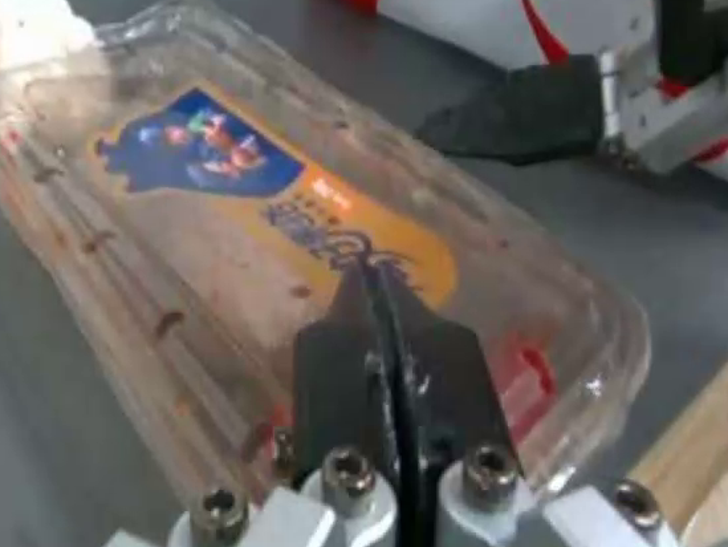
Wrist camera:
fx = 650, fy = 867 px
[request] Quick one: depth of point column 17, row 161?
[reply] Looks like 21.0 centimetres.
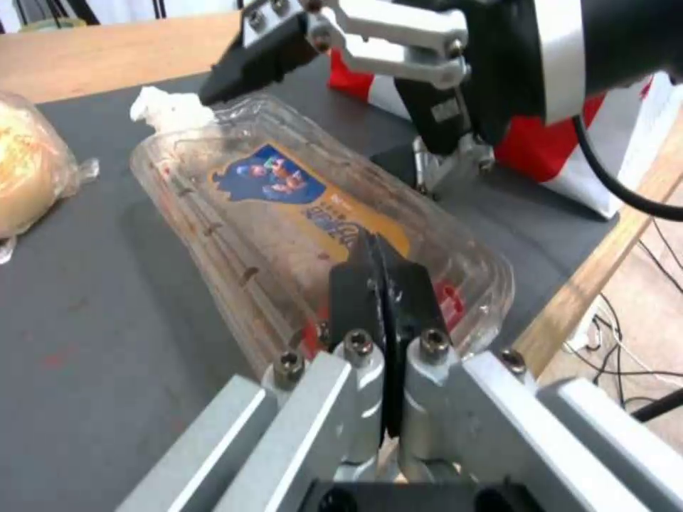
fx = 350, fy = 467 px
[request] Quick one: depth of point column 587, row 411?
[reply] Looks like 7.6 centimetres.
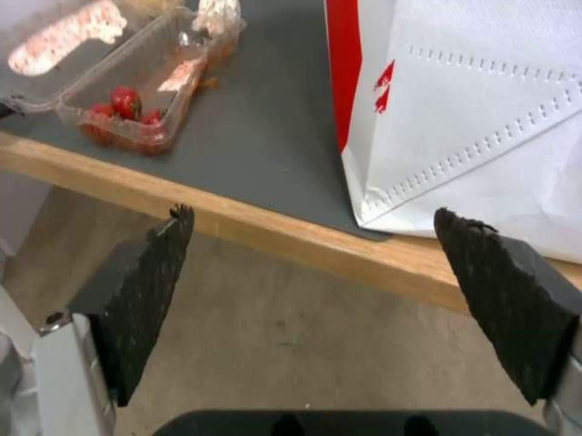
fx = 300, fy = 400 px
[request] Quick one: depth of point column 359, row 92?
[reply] Looks like 19.2 centimetres.
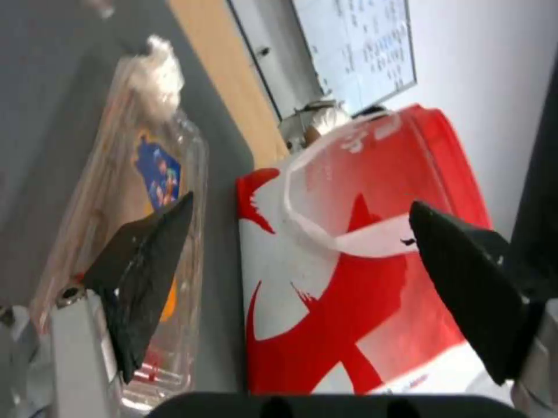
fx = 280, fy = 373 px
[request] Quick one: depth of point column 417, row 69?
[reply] Looks like 290.8 centimetres.
